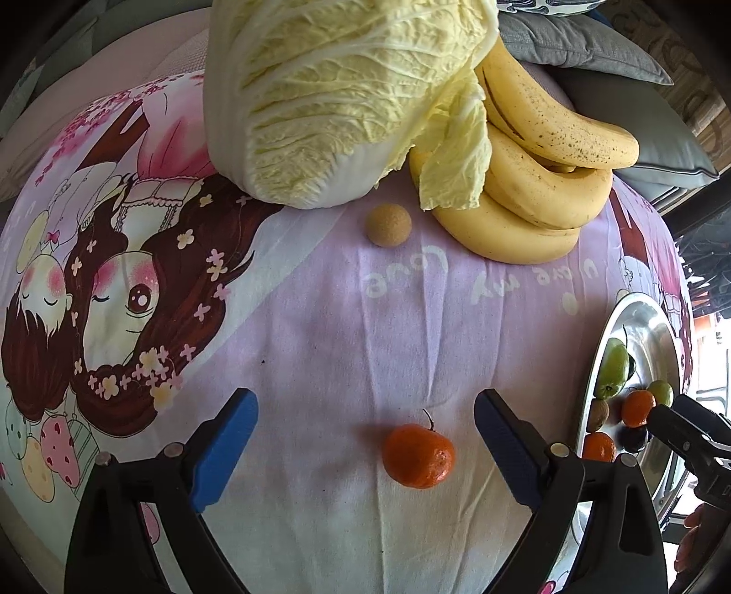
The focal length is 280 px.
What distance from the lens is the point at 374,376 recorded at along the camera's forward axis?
16.5 cm

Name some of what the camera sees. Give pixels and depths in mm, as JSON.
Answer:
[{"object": "cabbage", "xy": [338, 92], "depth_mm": 81}, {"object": "loose mandarin", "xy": [418, 450], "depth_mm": 132}]

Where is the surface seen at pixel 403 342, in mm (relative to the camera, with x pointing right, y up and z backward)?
(24, -18, -172)

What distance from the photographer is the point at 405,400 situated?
0.537 ft

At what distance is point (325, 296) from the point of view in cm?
17.3

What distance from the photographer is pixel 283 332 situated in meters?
0.166

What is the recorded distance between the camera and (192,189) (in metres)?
0.180

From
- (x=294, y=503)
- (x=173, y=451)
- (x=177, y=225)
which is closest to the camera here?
(x=173, y=451)

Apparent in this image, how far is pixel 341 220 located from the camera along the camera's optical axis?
18.6cm

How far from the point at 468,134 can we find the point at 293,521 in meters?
0.232

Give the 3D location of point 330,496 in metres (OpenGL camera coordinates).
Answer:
(-0.021, -0.114, -0.146)

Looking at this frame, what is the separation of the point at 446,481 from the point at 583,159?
0.237m

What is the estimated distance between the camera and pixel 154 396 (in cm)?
14.6

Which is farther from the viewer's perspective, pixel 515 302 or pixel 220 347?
pixel 515 302

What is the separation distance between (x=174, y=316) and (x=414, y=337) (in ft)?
0.527

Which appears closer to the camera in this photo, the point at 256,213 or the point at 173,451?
the point at 173,451

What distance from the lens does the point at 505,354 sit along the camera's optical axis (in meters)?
0.176

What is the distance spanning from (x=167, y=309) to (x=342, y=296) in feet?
0.406
